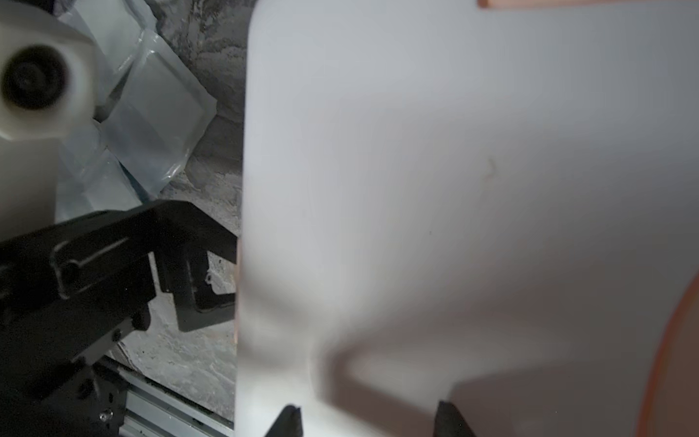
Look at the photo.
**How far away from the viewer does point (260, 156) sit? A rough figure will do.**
0.11 metres.

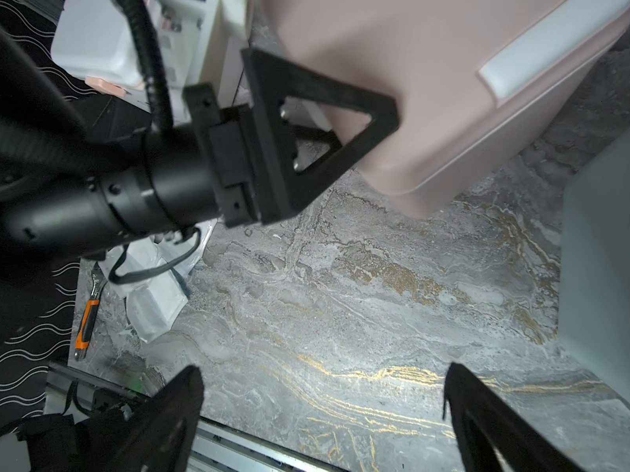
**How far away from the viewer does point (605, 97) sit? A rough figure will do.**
0.22 metres.

